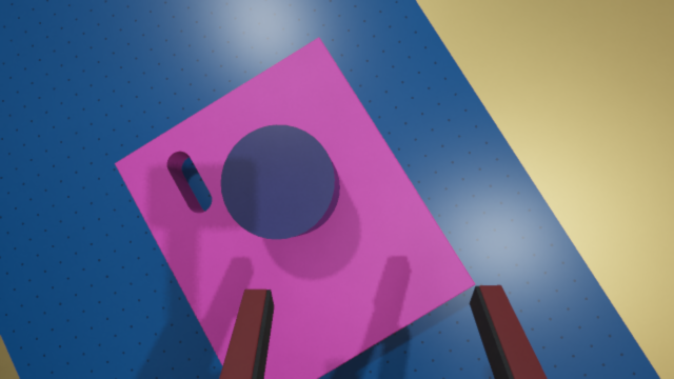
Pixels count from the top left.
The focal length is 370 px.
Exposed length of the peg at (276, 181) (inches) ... 1.2
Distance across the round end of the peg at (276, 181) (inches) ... 1.8
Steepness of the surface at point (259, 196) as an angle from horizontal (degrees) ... 0
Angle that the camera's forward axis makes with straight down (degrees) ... 6
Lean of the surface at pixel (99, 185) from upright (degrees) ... 90
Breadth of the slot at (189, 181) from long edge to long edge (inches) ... 0.5
